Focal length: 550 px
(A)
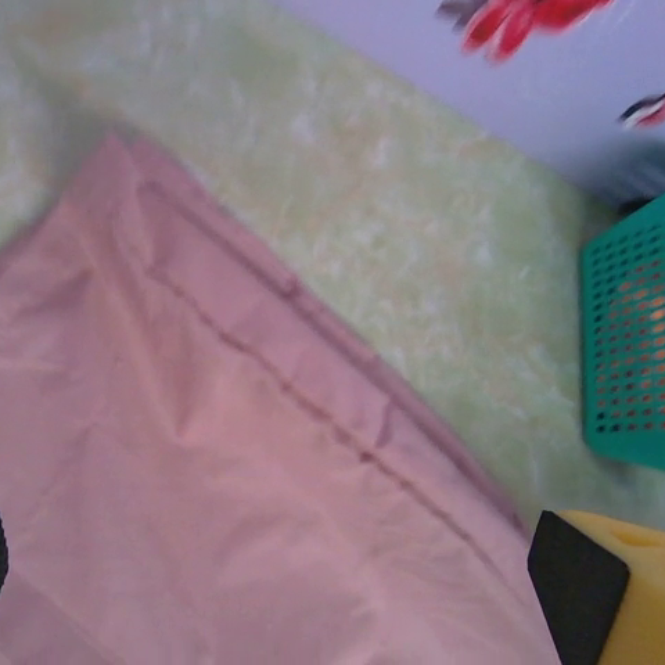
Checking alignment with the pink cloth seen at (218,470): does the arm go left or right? Left
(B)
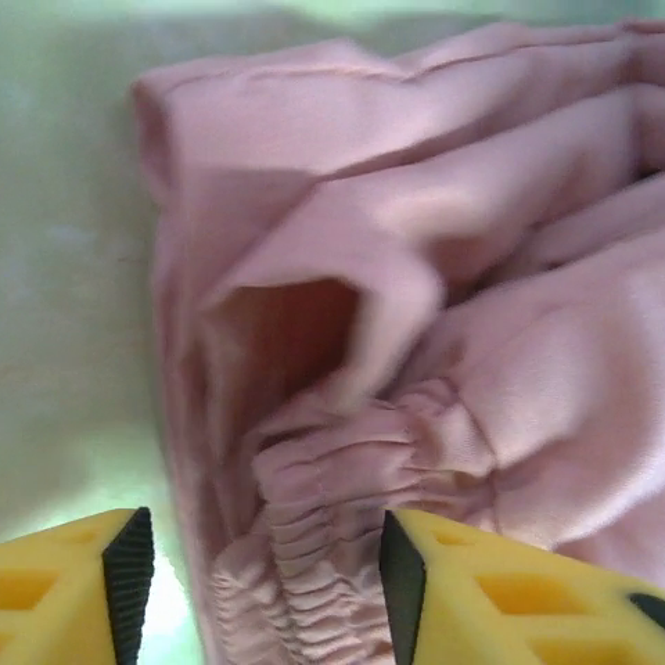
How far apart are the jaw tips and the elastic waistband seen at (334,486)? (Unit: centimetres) 1.2cm
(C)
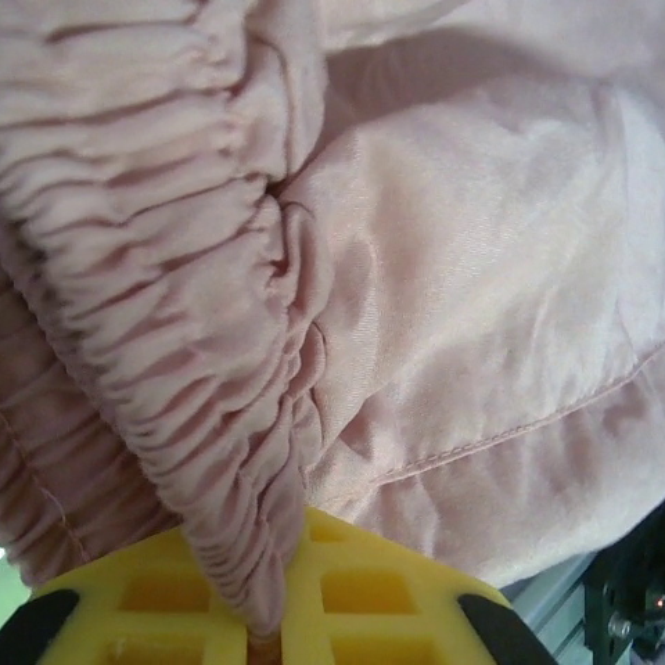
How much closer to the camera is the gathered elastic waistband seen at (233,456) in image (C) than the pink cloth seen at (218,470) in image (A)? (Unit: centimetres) 23.0cm
